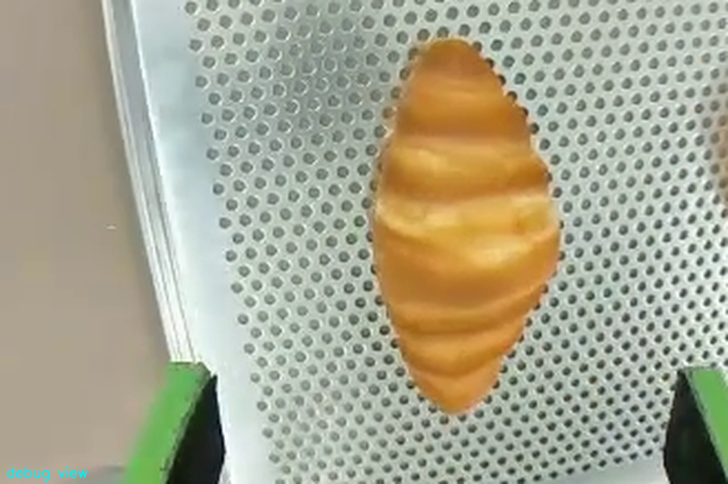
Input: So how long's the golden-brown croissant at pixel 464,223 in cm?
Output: 14.6 centimeters
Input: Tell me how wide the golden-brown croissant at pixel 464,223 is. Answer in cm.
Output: 6.8 centimeters
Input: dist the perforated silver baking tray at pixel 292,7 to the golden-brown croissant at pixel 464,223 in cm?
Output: 10.2 centimeters
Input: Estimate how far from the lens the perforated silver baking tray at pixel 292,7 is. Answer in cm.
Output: 29.1 centimeters
